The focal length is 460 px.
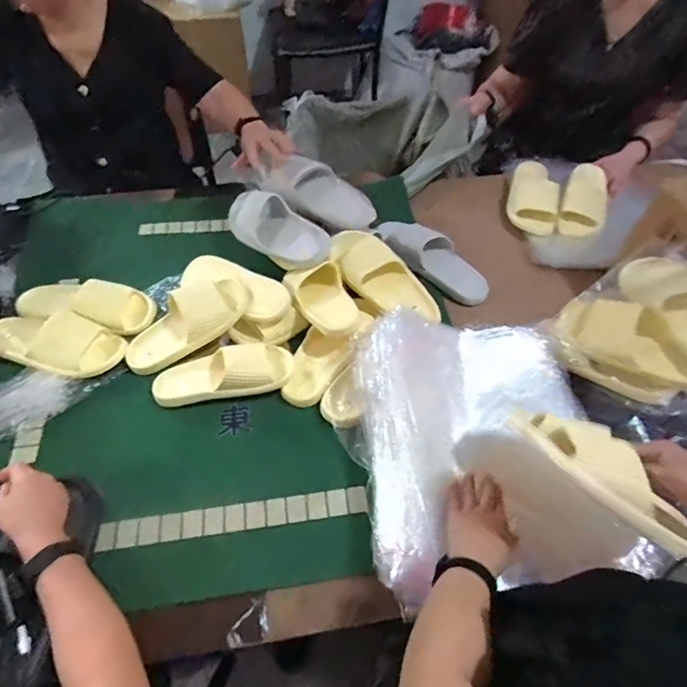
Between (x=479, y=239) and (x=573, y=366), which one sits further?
(x=479, y=239)

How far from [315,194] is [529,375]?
0.51 metres

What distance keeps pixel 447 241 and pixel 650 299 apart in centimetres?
35.8

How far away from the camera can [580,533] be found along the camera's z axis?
61.8 cm

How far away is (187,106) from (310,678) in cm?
144.1

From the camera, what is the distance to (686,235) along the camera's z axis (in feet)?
2.62

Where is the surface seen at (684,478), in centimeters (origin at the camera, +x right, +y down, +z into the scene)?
(36.0, 14.2, 48.7)

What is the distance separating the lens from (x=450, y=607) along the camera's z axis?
0.53 meters

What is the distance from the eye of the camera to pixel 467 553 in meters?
0.56

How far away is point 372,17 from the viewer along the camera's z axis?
1.80 metres

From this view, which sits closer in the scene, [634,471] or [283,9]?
[634,471]

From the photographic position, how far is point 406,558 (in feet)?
1.91

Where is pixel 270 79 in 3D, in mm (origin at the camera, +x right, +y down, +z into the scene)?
(-338, -1227, 2143)

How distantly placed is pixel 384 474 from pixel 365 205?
521mm

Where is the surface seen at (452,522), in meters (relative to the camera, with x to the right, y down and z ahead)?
(0.136, 0.224, 0.577)

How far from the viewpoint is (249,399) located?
0.78 meters

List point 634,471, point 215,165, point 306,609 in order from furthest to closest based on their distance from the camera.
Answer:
point 215,165
point 306,609
point 634,471

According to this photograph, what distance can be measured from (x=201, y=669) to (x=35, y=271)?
33.96 inches

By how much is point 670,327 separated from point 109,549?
888 mm

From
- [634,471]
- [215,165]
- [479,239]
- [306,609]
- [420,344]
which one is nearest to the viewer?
[634,471]

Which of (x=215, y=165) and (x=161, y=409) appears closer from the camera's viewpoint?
(x=161, y=409)

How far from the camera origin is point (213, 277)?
82.3cm

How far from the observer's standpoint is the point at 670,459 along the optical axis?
0.50m
